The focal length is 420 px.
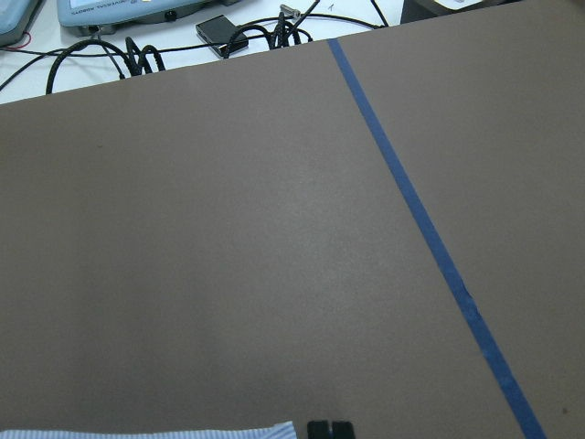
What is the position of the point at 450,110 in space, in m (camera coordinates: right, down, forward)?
(0.127, -0.088, 0.343)

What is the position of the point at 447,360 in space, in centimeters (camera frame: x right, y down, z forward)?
(8.5, 7.9, 23.3)

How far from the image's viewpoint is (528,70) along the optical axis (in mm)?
366

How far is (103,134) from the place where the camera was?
34.4 cm

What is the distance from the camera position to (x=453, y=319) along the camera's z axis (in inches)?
9.69

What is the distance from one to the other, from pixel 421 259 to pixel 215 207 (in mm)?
144

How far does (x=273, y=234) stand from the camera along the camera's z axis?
28.4cm

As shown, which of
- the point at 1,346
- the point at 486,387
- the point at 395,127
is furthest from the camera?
the point at 395,127

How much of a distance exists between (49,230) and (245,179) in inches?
5.51

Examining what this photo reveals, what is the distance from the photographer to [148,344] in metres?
0.245

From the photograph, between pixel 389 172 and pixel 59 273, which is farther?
pixel 389 172

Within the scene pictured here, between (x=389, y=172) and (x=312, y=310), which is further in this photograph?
(x=389, y=172)

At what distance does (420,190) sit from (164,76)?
0.813 ft

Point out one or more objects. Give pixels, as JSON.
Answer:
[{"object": "shirt", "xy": [210, 435]}]

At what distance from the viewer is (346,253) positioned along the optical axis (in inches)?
10.77

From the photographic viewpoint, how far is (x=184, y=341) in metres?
0.245

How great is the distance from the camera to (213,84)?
37.4 centimetres

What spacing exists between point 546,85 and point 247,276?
297 millimetres
